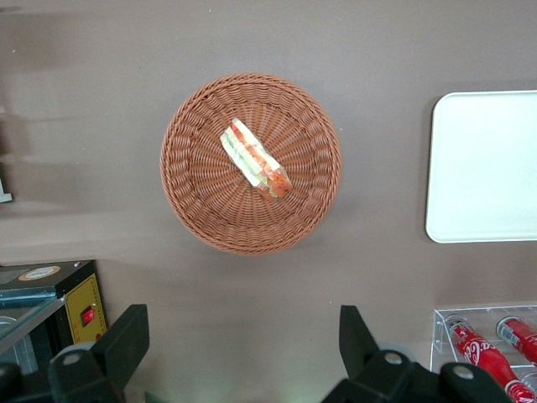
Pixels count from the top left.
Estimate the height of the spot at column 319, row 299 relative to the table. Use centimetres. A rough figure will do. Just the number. 0
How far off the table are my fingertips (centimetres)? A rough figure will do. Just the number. 43
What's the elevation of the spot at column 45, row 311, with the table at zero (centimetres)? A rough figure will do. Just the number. 16
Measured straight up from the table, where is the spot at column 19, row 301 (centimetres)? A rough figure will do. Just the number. 13
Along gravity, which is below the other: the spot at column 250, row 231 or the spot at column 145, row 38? spot at column 145, row 38
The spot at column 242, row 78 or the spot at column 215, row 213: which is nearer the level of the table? spot at column 215, row 213
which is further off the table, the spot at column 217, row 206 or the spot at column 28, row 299 spot at column 28, row 299
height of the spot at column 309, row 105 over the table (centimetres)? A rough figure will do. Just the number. 5
